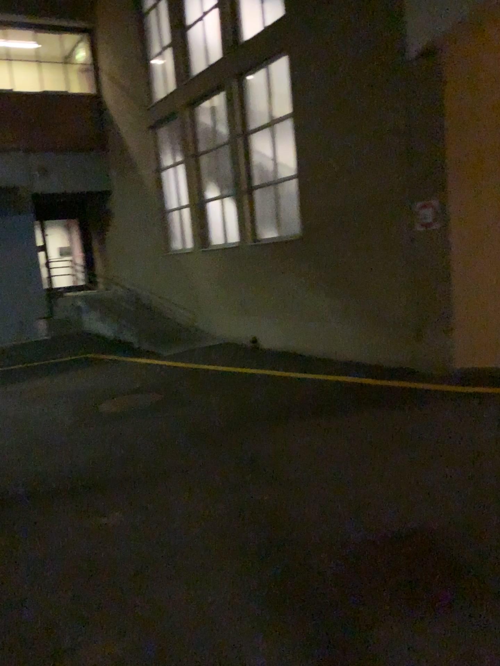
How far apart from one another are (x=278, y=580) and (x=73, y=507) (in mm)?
1758

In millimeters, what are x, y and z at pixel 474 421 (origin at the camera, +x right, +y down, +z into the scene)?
(1883, 802, 4605)

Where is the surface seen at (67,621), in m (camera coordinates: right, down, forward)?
(-0.82, 1.34, 2.48)

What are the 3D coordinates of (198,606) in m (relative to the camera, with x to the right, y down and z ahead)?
(-0.23, 1.27, 2.49)

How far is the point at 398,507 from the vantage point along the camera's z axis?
129 inches

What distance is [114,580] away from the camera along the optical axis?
279cm

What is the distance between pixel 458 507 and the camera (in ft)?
10.5

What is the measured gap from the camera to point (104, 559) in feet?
9.88

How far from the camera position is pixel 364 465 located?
3.93 metres

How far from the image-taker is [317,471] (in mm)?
3936

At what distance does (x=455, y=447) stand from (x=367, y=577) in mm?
1813

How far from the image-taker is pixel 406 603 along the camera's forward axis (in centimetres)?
238

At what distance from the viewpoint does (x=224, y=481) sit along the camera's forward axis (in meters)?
3.92

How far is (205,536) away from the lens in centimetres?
314
